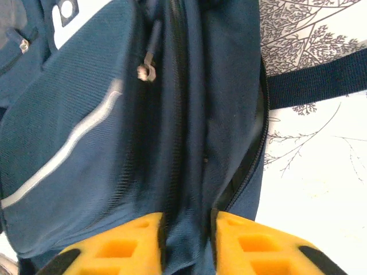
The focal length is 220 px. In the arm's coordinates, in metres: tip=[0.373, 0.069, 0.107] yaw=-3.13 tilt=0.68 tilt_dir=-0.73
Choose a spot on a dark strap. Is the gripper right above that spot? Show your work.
Dark strap: pixel (321, 80)
Where the gripper would land: (189, 221)
Gap right in the picture ≈ 0.051 m
Gap up in the picture ≈ 0.072 m
Picture right, in the arm's axes = (cos(yaw), sin(yaw)) = (cos(-3.13), sin(-3.13)) = (-1.000, -0.012)
Picture up, in the arm's axes = (-sin(yaw), cos(yaw)) = (0.012, -1.000)
Move = gap right × picture right + gap up × picture up = 0.051 × (-1.000, -0.012) + 0.072 × (0.012, -1.000) = (-0.050, -0.073) m
Goal = tip + move = (0.373, 0.069) + (-0.050, -0.073) = (0.323, -0.004) m
Length of the move = √((-0.050)² + (-0.073)²) = 0.088 m
Lined up (within 0.02 m)? 0.088 ≥ 0.02, so no
